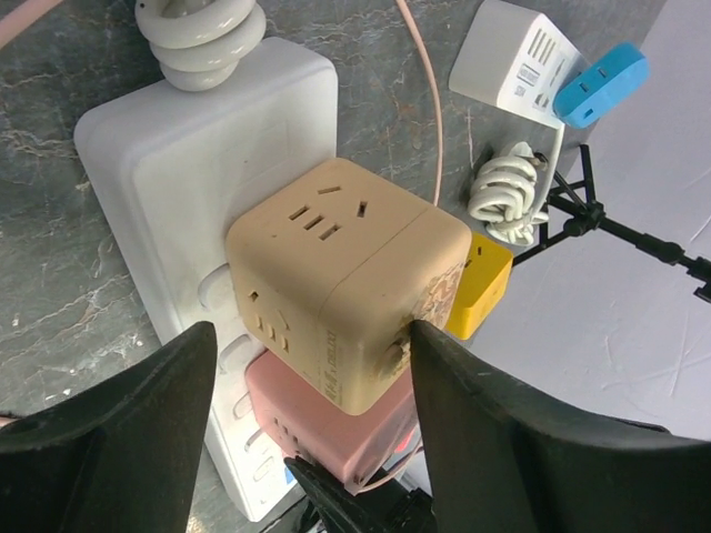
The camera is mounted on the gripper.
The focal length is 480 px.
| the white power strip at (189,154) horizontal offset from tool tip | 3 centimetres left |
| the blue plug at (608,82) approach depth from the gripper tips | 20 centimetres |
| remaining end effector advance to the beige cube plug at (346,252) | 1 centimetre |
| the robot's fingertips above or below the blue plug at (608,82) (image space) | below |
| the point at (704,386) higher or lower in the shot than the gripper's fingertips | lower |
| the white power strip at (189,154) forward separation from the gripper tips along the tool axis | 2 centimetres |
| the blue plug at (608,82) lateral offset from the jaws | 19 centimetres right |
